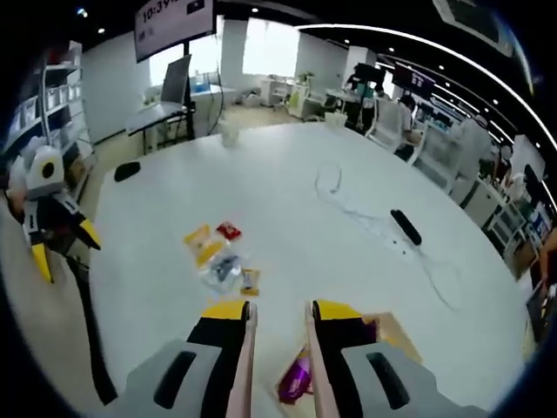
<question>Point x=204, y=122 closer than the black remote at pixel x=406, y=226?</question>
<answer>No.</answer>
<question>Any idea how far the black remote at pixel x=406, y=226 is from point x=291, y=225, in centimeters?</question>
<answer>28.5cm.</answer>
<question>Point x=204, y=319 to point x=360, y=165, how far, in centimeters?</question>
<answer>65.2cm.</answer>
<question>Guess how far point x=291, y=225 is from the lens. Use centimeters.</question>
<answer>35.6cm.</answer>
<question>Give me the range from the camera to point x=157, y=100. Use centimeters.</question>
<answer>141.5cm.</answer>
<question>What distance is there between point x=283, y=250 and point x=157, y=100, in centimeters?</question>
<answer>222.0cm.</answer>
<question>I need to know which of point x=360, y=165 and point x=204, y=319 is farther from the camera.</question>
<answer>Point x=360, y=165.</answer>
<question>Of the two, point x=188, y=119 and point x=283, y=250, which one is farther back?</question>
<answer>Point x=188, y=119.</answer>
